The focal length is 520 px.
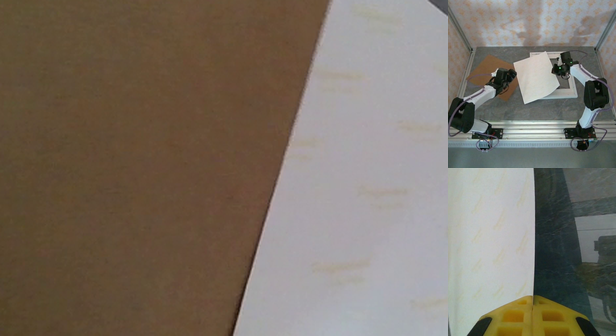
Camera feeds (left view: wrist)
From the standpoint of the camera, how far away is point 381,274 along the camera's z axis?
0.235 m

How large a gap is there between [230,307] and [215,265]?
0.018m

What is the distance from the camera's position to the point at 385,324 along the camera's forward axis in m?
0.230

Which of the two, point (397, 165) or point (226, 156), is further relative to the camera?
point (397, 165)

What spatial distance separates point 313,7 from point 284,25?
0.022 m

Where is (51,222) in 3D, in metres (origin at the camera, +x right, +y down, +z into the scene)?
(-0.054, 0.017, 0.170)

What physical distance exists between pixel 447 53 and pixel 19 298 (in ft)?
0.812

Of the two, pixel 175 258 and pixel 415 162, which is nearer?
pixel 175 258

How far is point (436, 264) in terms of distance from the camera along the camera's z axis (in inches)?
9.90

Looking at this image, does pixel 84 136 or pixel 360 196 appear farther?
pixel 360 196

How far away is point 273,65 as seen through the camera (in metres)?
0.226

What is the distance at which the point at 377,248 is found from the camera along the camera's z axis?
237 mm

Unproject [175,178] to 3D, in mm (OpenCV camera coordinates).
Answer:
(-17, 4, 195)

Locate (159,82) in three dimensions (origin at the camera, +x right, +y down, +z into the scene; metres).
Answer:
(-0.023, -0.031, 0.196)

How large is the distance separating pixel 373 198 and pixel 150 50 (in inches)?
4.80

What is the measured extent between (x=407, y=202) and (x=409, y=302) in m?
0.049

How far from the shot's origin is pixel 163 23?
0.655 ft

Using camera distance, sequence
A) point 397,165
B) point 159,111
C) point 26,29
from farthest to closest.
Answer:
1. point 397,165
2. point 159,111
3. point 26,29

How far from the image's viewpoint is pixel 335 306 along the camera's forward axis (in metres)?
0.221

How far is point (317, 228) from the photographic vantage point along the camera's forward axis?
225mm

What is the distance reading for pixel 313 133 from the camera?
9.15 inches

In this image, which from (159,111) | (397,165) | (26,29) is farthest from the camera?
(397,165)

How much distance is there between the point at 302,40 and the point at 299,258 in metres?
0.099
